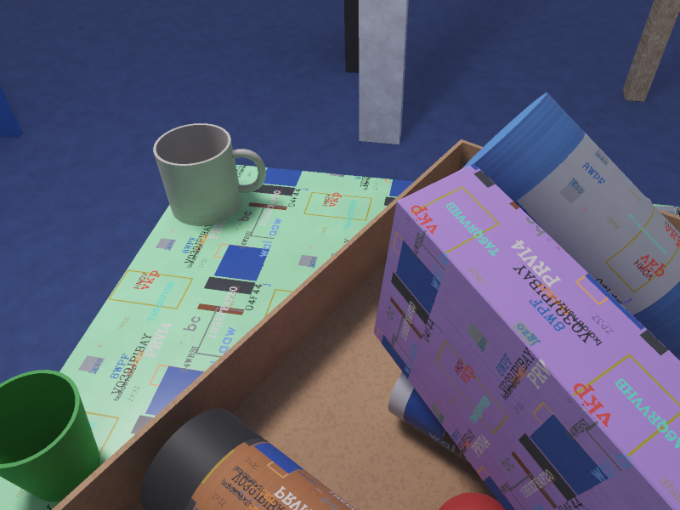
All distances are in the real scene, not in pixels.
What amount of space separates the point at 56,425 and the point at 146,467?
0.103 meters

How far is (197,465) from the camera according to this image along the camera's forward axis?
36.9 centimetres

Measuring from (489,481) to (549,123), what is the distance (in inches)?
9.72

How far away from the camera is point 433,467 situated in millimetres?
453

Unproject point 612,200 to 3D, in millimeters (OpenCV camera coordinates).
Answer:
(187, -38, 382)

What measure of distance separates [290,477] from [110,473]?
0.130m

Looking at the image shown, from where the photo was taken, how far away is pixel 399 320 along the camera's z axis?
0.387 metres

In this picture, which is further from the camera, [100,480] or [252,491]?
[100,480]

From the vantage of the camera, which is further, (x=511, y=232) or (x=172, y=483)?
(x=172, y=483)

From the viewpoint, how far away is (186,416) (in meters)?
0.437

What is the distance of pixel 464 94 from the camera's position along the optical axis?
2317 millimetres

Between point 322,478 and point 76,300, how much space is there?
131.0 centimetres

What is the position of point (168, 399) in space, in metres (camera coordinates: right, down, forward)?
(-0.157, 0.132, 0.509)

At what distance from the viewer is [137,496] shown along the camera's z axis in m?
0.429

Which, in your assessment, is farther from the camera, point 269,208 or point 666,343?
point 269,208

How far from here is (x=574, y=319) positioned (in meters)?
0.272

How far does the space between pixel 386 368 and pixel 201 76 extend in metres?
2.283

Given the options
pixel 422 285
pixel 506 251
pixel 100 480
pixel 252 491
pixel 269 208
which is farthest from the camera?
pixel 269 208

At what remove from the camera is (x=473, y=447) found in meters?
0.373

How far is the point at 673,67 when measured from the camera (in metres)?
2.440

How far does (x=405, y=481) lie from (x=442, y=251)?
0.782 ft

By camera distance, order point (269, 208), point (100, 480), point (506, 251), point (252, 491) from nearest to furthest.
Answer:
point (506, 251), point (252, 491), point (100, 480), point (269, 208)

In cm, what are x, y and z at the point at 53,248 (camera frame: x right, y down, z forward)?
(-87.5, -1.9, 170.1)
